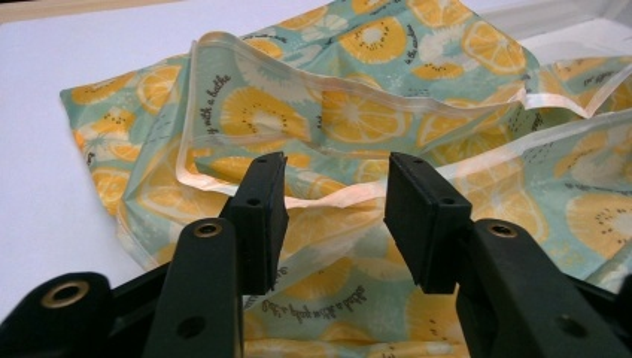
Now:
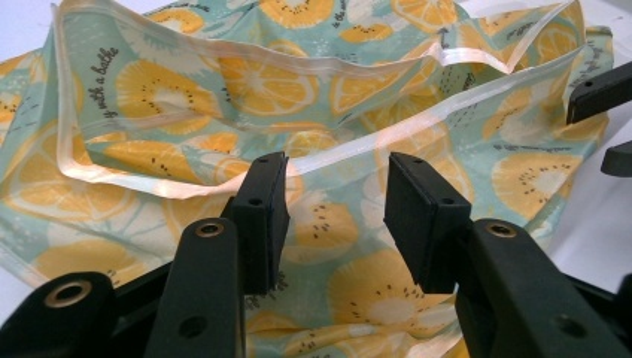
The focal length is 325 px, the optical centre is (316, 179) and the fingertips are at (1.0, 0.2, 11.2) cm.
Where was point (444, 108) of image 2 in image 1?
[521, 144]
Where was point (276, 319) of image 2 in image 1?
[352, 331]
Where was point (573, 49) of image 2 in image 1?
out of view
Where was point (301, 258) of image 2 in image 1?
[383, 275]
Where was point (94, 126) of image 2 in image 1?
[199, 140]
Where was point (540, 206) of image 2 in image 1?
[619, 247]
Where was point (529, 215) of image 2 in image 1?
[607, 254]
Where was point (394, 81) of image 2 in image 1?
[474, 119]
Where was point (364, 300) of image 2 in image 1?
[443, 319]
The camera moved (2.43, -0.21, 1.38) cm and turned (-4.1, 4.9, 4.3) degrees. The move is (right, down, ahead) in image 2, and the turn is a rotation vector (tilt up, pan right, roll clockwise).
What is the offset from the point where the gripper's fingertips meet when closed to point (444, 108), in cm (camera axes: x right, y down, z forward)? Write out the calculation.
Same point in image 1: (521, 144)
Lens distortion: small
Without the rotation = (521, 144) rotated by (4.1, -4.9, -4.3) degrees = (482, 109)
Parallax in x = 482 - 444 = 38 px
Pixels from centre = 482 - 316 = 166 px
Depth = (focal length · move right - pixels from centre · move ahead) / parallax = (325 · 2.43 - 166 · 1.38) / 38 = (789.75 - 229.08) / 38 = 560.67 / 38 = 14.8 cm
Right of the camera = (x - centre x) · depth / focal length = (444 - 316) · 14.8 / 325 = 5.8 cm
Down from the camera = (y - centre y) · depth / focal length = (108 - 179) · 14.8 / 325 = -3.2 cm
Offset = (right, down, depth) - fingertips = (5.8, -3.2, 14.8) - (1.0, 0.2, 11.2) = (4.8, -3.4, 3.6) cm
Between the fingers? no
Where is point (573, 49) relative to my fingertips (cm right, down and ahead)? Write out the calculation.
Same point in image 1: out of view, so can't triangulate
Depth by eye ≈ 16.0 cm
Right of the camera = (x - centre x) · depth / focal length = (573 - 316) · 16.0 / 325 = 12.7 cm
Down from the camera = (y - centre y) · depth / focal length = (49 - 179) · 16.0 / 325 = -6.4 cm
Offset = (right, down, depth) - fingertips = (12.7, -6.4, 16.0) - (1.0, 0.2, 11.2) = (11.7, -6.6, 4.8) cm
Between the fingers? no
